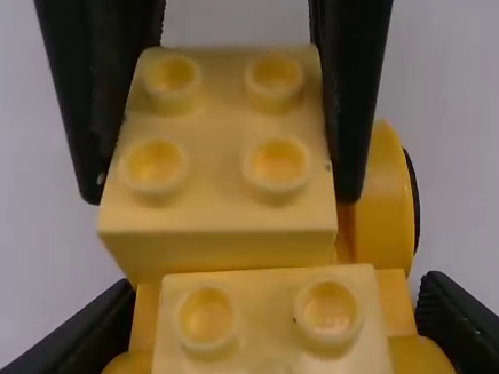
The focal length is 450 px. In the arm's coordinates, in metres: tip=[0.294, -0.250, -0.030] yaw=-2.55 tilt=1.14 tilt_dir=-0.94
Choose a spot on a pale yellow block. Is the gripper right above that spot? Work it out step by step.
Pale yellow block: at (218, 216)
Where the gripper would land: (281, 301)
Error right in the image ≈ -0.006 m
Error up in the image ≈ -0.001 m
Image right, in the arm's axes = (cos(yaw), sin(yaw)) = (cos(-2.55), sin(-2.55)) = (-0.830, -0.558)
Image up, in the arm's axes = (-sin(yaw), cos(yaw)) = (0.558, -0.830)
Move = error right · image right + error up · image up = -0.006 · (-0.830, -0.558) + (-0.001) · (0.558, -0.830) = (0.004, 0.004) m
New position = tip + move = (0.294, -0.250) + (0.004, 0.004) = (0.298, -0.246) m
Length of the move = √(0.004² + 0.004²) = 0.006 m
Lined up (within 0.02 m)? 0.006 < 0.02, so yes
